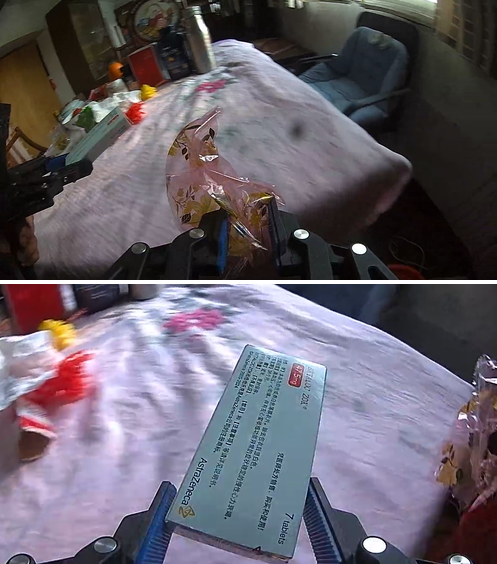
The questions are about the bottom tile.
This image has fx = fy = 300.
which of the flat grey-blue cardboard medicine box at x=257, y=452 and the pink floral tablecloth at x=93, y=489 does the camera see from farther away The pink floral tablecloth, it's more distant.
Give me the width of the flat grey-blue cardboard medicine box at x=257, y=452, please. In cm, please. Around 4.4 cm, I'd say.
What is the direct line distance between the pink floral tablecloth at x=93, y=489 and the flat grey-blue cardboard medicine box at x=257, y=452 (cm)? 16.9 cm or so.
